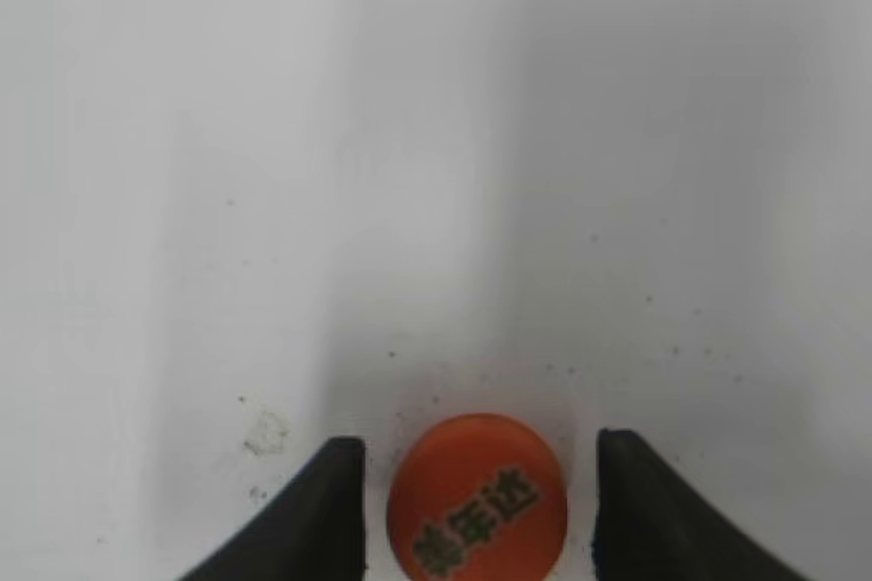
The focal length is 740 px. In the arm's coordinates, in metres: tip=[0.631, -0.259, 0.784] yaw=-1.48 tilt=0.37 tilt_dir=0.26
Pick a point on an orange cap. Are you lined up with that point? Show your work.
Orange cap: at (478, 508)
Going straight down, the gripper lands at: (481, 492)
Gap right in the image ≈ 0.000 m
Gap up in the image ≈ 0.001 m
Image right, in the arm's axes = (cos(yaw), sin(yaw)) = (cos(-1.48), sin(-1.48)) = (0.091, -0.996)
Image up, in the arm's axes = (-sin(yaw), cos(yaw)) = (0.996, 0.091)
Move = gap right · image right + gap up · image up = 0.000 · (0.091, -0.996) + 0.001 · (0.996, 0.091) = (0.001, 0.000) m
Goal = tip + move = (0.631, -0.259) + (0.001, 0.000) = (0.632, -0.259) m
Distance to move = √(0.001² + 0.000²) = 0.001 m
Lined up (within 0.02 m)? 0.001 < 0.02, so yes
